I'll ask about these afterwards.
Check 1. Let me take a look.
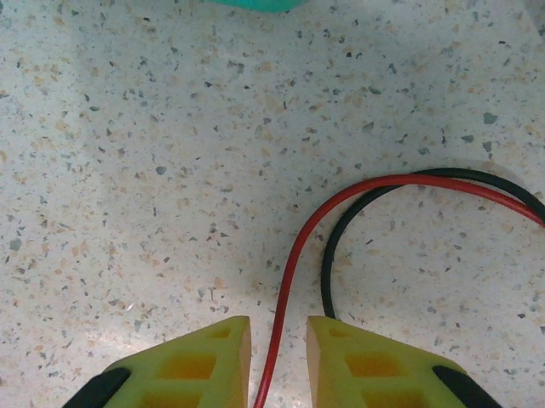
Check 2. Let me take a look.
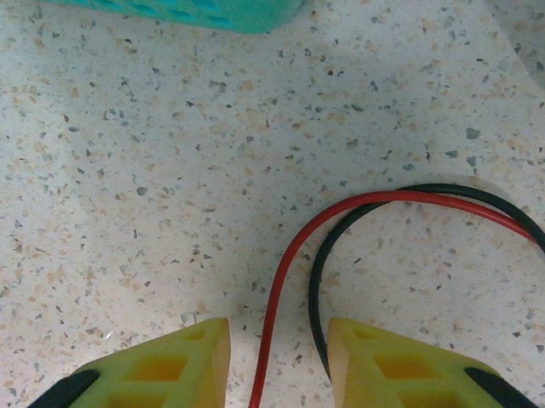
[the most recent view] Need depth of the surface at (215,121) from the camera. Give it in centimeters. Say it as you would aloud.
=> Eleven centimetres.
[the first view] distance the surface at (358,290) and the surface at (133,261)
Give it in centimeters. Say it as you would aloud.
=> Eight centimetres.
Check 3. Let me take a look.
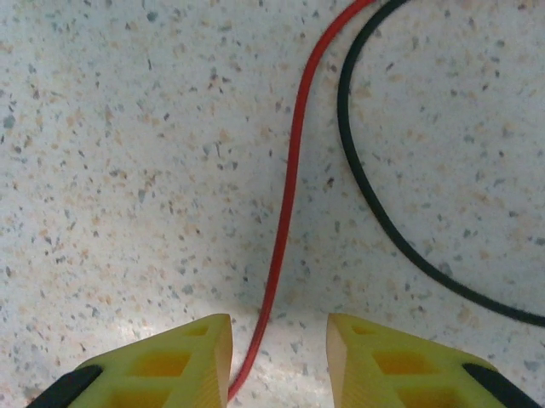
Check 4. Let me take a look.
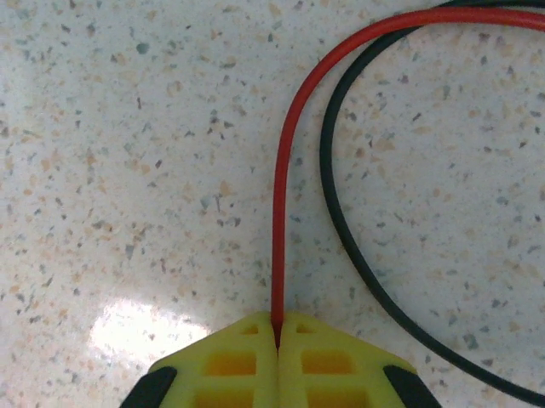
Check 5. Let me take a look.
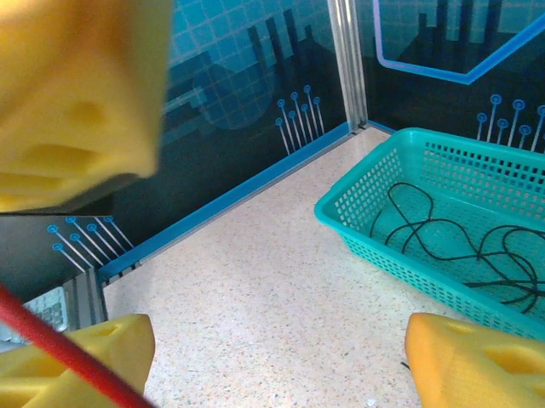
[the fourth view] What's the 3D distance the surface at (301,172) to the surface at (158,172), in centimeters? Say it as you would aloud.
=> Four centimetres.
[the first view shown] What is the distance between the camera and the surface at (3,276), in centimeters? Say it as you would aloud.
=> Twelve centimetres.
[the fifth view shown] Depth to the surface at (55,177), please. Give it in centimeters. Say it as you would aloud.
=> Five centimetres.
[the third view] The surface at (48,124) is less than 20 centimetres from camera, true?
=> Yep.
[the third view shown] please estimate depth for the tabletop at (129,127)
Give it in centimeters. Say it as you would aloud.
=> Eleven centimetres.
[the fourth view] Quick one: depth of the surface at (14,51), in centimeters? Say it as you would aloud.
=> Nine centimetres.
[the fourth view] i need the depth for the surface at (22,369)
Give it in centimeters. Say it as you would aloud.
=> Eleven centimetres.
